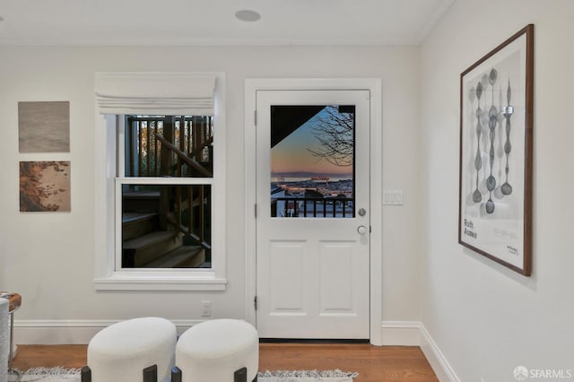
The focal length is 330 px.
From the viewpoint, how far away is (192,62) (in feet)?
8.79

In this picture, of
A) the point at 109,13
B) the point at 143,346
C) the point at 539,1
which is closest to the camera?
the point at 539,1

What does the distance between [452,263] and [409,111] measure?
1232 millimetres

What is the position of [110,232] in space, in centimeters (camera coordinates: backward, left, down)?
(-277, 146, 35)

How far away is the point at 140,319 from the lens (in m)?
2.14

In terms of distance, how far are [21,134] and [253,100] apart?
1.88 m

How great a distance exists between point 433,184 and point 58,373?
294cm

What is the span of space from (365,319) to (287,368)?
75 centimetres

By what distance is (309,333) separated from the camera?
107 inches

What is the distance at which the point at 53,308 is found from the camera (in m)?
2.73

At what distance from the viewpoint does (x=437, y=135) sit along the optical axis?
2305mm

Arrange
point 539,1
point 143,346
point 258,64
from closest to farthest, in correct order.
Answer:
1. point 539,1
2. point 143,346
3. point 258,64

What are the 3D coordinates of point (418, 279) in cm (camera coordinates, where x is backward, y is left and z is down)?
(-268, -106, 71)

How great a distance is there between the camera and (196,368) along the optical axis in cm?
176

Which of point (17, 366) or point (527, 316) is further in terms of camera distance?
point (17, 366)

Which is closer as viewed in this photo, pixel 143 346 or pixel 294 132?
pixel 143 346

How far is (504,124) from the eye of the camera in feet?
4.79

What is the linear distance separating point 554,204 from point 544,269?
0.80ft

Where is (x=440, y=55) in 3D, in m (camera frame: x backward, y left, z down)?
(-2.24, -1.03, -0.91)

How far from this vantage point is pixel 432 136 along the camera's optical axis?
2.39 m

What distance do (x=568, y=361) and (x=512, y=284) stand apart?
35cm

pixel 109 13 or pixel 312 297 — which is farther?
pixel 312 297

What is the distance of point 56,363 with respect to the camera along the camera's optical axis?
2.45m
